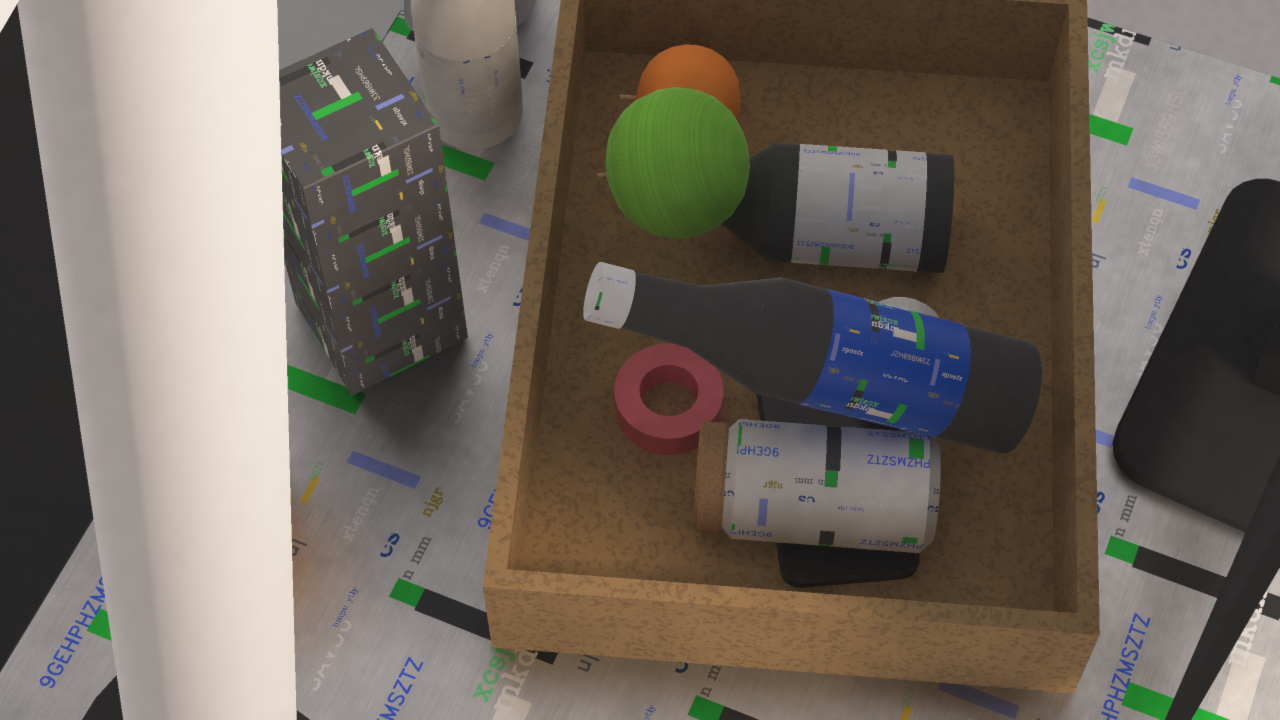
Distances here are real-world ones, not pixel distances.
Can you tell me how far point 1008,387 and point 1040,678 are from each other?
148 millimetres

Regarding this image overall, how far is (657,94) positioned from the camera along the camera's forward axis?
1.179m

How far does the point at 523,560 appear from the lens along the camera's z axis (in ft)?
3.841

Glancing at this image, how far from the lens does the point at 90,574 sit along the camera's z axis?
117.1cm

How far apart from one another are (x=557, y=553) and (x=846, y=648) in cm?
16.5

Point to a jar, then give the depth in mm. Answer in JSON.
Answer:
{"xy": [818, 485], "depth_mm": 1125}

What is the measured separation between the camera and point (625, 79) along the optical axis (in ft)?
4.365

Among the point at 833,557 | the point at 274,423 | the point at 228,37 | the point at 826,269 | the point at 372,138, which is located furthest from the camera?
the point at 826,269

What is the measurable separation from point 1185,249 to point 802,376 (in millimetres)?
299

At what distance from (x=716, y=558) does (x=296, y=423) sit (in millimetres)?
243

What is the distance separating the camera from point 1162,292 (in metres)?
1.257

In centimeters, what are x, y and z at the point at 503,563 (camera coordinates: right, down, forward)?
(-6.7, 10.0, 109.1)

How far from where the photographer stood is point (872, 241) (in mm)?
1216

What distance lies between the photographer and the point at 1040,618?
1.075 metres

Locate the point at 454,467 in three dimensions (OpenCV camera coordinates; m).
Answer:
(-0.101, 0.058, 1.202)

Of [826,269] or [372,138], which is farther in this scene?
[826,269]

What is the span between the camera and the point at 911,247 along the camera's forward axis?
1216 mm

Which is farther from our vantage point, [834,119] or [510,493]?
[834,119]
